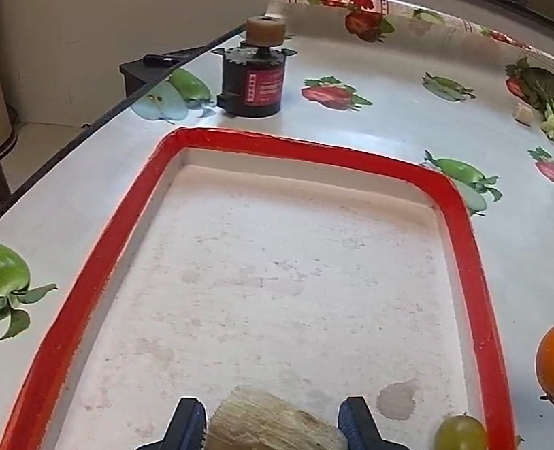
**how far apart the red-rimmed tray at (479, 290) and the spot at pixel (46, 437)
Measure in millimetres.**
Just about 232 mm.

**Give me the range from the camera to the spot at pixel (50, 60). Measure in millimetres.**
Estimated at 1611 mm.

**please estimate depth for the red-rimmed tray at (479, 290)
Measure in millimetres.**
Somewhere near 215 mm.

**If I'm looking through this camera, how far away is the spot at pixel (454, 387)? Measure in millimetres.**
About 192 mm from the camera.

**Tell me the distance from the viewpoint to the spot at pixel (46, 437). Measure in millimetres.**
The spot at pixel (46, 437) sits about 142 mm away.

